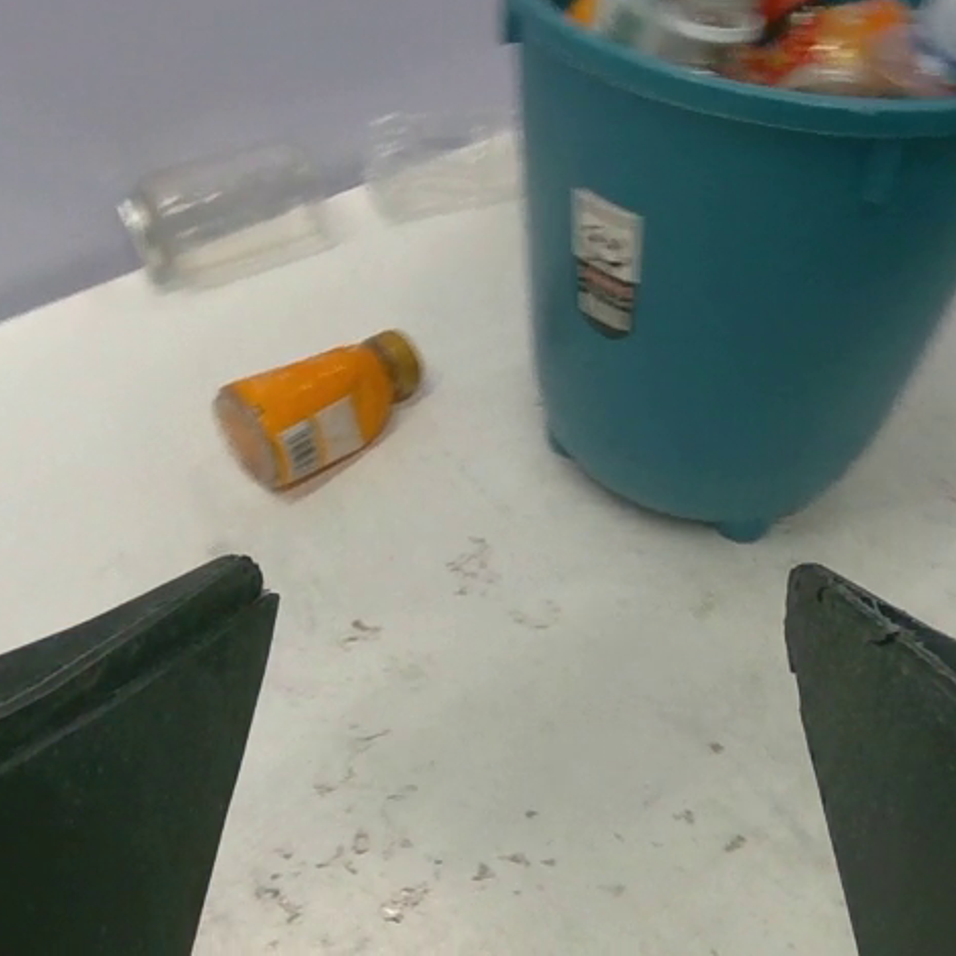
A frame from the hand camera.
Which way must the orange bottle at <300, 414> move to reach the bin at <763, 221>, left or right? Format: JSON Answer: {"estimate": "right"}
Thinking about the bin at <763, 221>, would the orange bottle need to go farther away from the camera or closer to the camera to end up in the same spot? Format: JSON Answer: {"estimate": "closer"}
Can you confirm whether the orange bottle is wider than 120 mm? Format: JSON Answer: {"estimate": false}
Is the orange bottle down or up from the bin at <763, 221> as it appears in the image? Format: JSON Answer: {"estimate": "down"}
